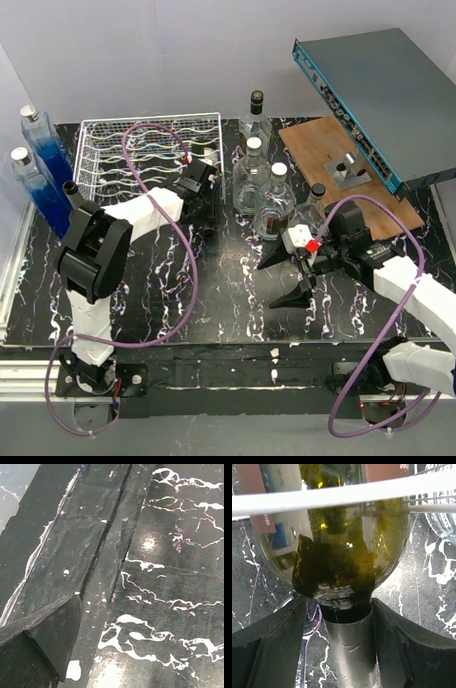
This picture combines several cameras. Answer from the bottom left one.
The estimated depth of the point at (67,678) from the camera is 31 centimeters.
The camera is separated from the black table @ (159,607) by 31 centimeters.
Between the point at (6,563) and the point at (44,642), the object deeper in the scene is the point at (6,563).
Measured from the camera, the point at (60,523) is 38 centimeters away.
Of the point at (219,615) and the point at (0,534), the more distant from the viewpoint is the point at (0,534).
